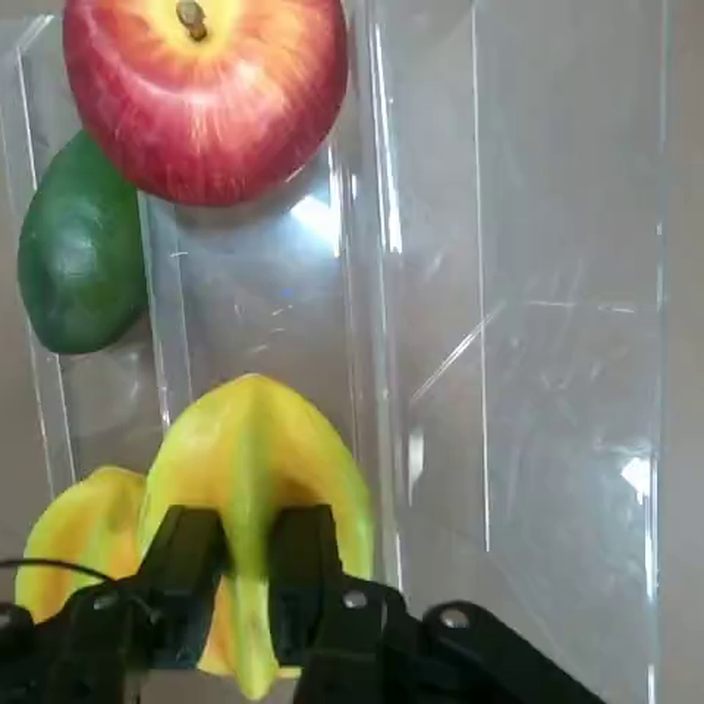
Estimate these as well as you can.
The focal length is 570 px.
Query: Before I do anything, I need to know how wide the green fruit @ <82, 257> is. Give it in millimeters.
Result: 49mm
Query: Of the two, the yellow star fruit @ <253, 440> and the green fruit @ <82, 257>, which is closest to the camera?
Result: The yellow star fruit
Query: Compute the depth of the red apple in camera coordinates. Give it in millimeters.
Result: 136mm
